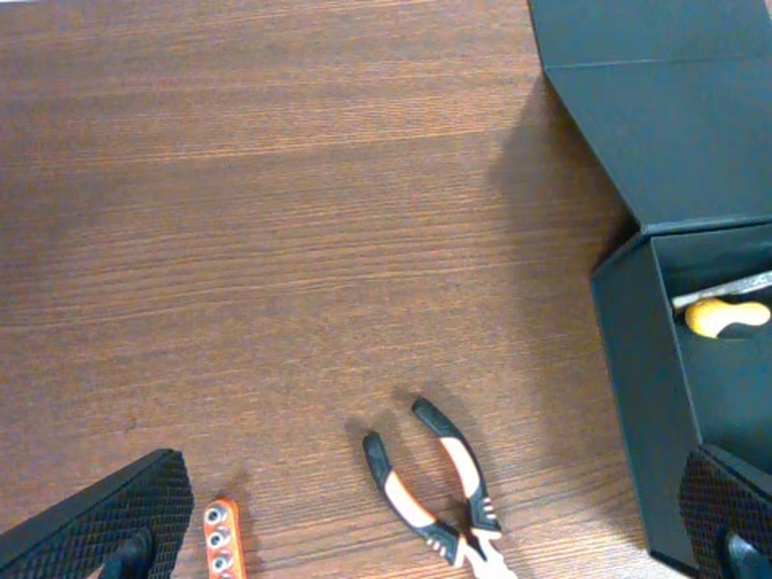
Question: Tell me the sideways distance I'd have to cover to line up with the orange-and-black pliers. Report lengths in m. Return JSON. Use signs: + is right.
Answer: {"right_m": 0.013}

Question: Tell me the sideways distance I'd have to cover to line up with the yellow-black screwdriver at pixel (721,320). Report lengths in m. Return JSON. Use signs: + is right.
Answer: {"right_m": 0.179}

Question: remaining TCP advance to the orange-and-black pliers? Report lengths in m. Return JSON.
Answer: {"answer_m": 0.131}

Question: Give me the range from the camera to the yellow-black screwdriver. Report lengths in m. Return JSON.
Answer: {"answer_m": 0.330}

